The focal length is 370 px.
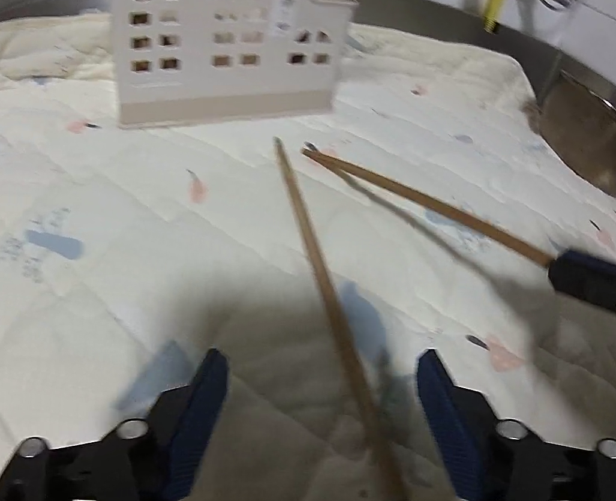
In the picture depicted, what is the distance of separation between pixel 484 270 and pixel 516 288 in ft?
0.079

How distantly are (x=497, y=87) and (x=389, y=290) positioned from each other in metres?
0.431

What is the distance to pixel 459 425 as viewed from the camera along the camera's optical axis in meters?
0.075

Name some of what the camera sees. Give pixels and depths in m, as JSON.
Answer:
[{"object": "quilted mat", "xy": [78, 185], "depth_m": 0.209}, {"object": "utensil holder", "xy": [228, 48], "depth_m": 0.241}]

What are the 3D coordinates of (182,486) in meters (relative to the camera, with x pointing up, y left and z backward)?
(-0.051, 0.028, -0.065)

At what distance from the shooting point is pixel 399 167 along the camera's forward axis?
0.272 meters

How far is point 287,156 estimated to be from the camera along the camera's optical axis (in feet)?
0.846

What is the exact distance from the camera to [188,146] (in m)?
0.253

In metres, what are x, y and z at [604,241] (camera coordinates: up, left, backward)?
(0.011, -0.272, -0.260)

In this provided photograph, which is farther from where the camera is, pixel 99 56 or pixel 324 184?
pixel 99 56

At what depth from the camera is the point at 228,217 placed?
208mm

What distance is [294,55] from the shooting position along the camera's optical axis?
0.266 metres

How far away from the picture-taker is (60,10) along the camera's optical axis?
0.239 m

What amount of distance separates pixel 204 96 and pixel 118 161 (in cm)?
8.5

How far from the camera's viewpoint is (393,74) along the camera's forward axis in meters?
0.397

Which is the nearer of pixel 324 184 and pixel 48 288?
pixel 48 288

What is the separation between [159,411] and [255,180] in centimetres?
17.7

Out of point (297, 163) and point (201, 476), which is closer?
point (201, 476)
